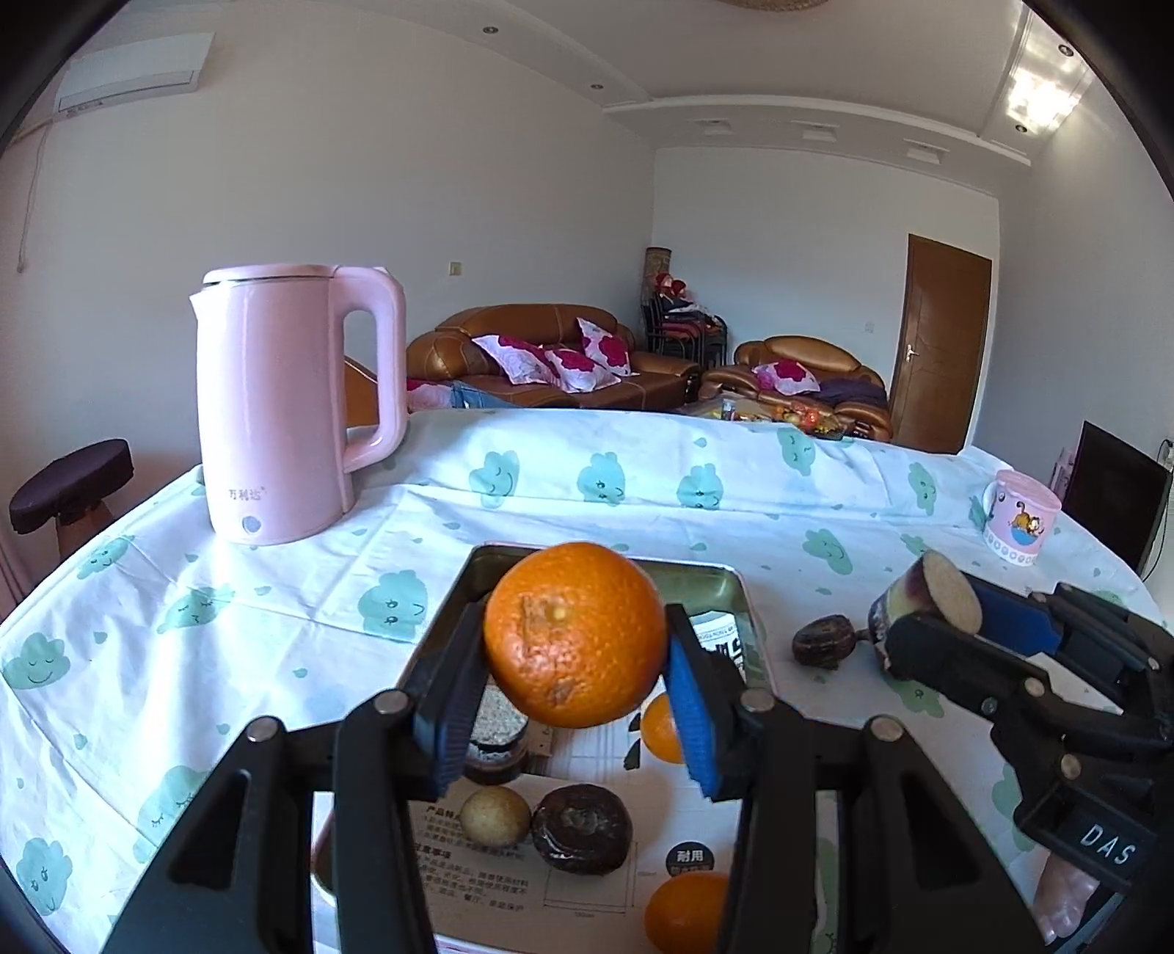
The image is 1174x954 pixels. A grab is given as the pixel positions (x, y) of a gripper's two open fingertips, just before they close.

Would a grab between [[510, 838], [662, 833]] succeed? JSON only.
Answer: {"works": false, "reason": "finger_hits_object"}

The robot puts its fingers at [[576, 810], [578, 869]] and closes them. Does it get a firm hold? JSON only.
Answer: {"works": false, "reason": "too_narrow"}

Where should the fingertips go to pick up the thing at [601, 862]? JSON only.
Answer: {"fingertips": [[527, 895], [563, 774]]}

